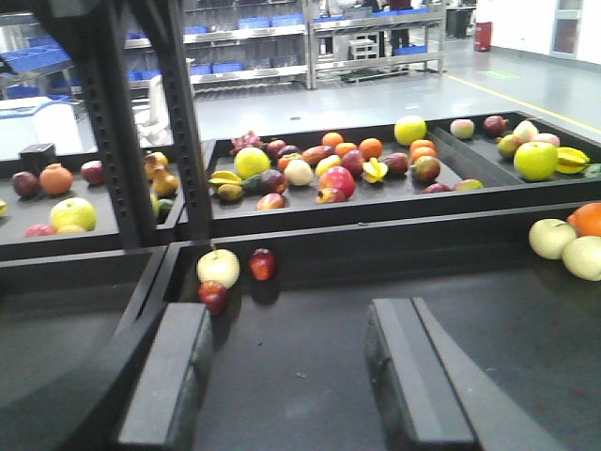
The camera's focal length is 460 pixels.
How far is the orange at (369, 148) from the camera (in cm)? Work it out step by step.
Real size ≈ 7.7 cm
Opposite edges: (359, 148), (382, 148)
Size in pixels = 382 - 359 = 23 px
Distance = focal length · real size / size in pixels = 460 · 7.7 / 23 = 154.0 cm
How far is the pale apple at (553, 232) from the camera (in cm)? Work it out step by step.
Real size ≈ 8.0 cm
Opposite edges: (537, 254), (562, 221)
Size in pixels = √((562 - 537)² + (254 - 221)²) = 41 px
Distance = focal length · real size / size in pixels = 460 · 8.0 / 41 = 89.8 cm
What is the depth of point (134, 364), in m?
0.095
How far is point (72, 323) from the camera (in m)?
0.859
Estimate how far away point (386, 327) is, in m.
0.110
